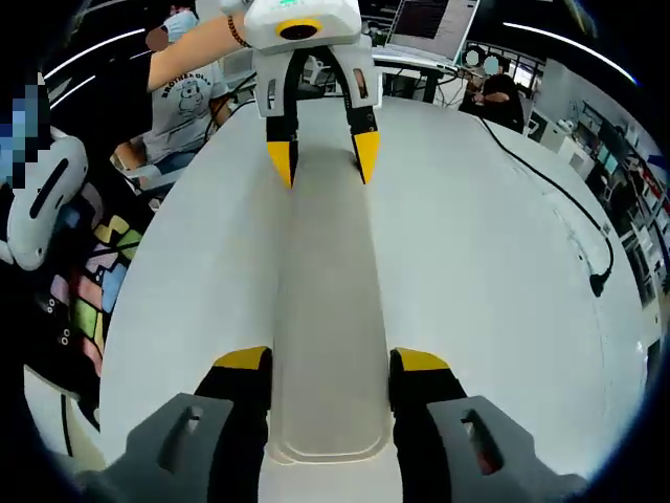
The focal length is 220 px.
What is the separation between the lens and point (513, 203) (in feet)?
0.713

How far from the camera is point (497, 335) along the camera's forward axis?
126 mm

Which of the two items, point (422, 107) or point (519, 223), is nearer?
point (519, 223)

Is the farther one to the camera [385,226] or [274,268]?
[385,226]

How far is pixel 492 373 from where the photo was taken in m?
0.110

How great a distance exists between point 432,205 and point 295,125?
152 mm

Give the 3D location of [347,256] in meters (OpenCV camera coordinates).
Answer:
(0.008, 0.003, 0.119)

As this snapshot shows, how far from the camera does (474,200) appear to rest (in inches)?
8.36

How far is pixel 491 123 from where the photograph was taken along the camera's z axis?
17.12 inches

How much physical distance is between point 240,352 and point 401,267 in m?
0.125

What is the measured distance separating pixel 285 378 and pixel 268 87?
0.649 feet

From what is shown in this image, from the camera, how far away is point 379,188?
8.51 inches

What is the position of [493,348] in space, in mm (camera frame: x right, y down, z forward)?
(121, 73, 121)

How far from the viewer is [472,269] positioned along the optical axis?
161 millimetres

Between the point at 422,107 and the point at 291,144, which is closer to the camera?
the point at 291,144

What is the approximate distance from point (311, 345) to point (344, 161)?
0.153m

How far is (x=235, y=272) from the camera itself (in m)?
0.158
